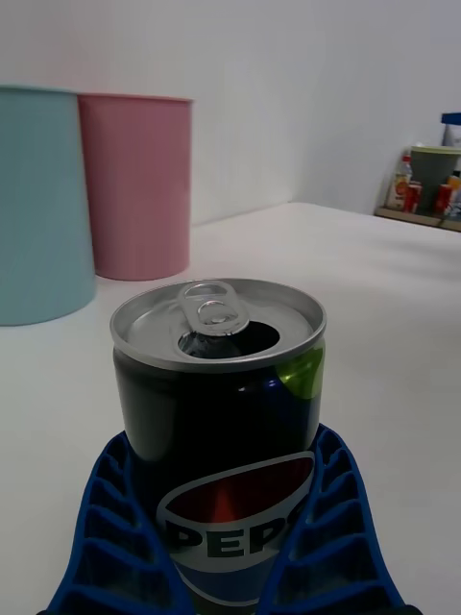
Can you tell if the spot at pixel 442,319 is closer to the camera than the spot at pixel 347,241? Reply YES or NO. YES
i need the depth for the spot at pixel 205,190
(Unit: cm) 75.8 cm
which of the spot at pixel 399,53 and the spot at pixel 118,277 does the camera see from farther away the spot at pixel 399,53
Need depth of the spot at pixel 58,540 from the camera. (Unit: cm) 20.2 cm
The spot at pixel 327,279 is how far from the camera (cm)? 54.9 cm
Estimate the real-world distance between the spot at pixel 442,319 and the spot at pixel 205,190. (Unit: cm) 50.1 cm
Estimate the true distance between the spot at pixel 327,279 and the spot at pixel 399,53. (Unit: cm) 109.3 cm
